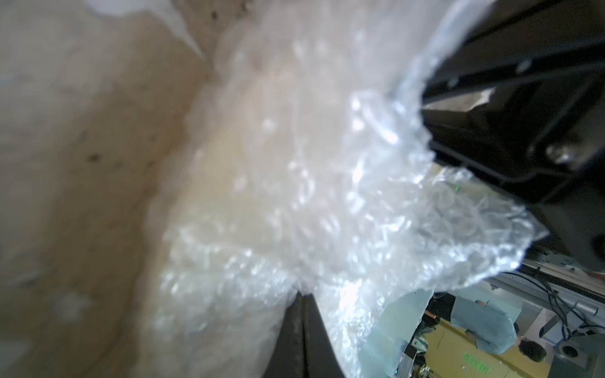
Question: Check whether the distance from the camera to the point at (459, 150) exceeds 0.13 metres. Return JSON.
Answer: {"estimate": false}

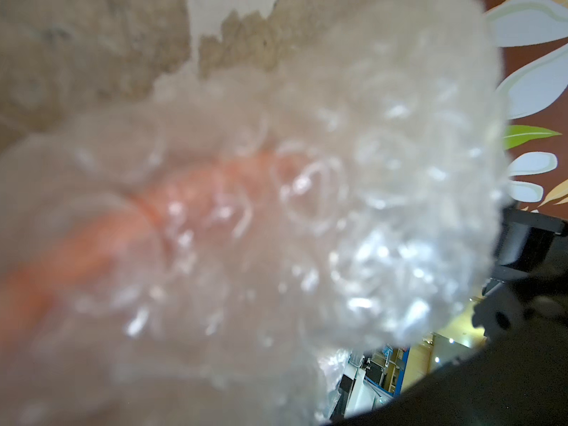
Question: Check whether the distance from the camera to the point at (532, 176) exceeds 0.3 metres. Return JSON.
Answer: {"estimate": true}

